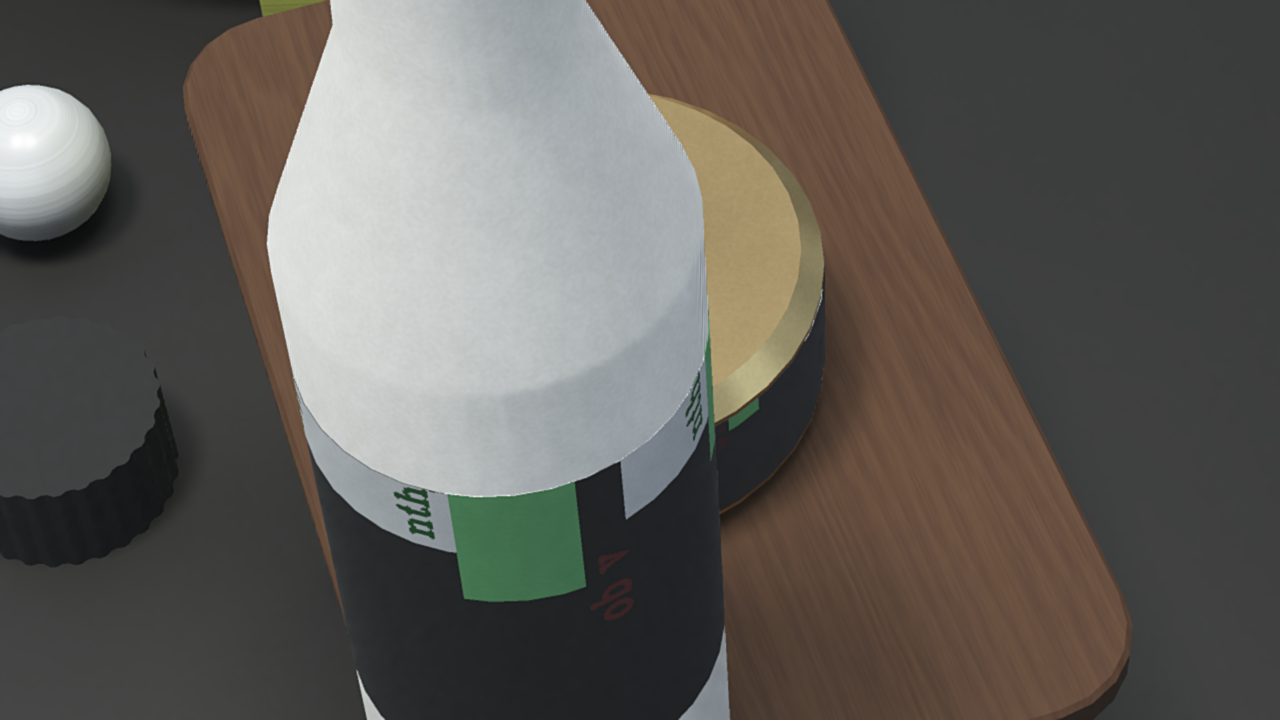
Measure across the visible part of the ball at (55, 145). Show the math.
True size ~ 3.7 cm
Opposite edges: (55, 89), (55, 237)
Size in pixels = 237 - 89 = 148 px
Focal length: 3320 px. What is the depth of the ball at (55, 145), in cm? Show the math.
Depth = focal length * true size / size in pixels = 3320 * 3.7 / 148 = 83.0 cm
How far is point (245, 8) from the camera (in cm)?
90.9
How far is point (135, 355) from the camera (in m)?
0.800
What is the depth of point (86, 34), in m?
0.906
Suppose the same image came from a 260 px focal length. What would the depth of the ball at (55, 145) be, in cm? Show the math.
Depth = focal length * true size / size in pixels = 260 * 3.7 / 148 = 6.5 cm
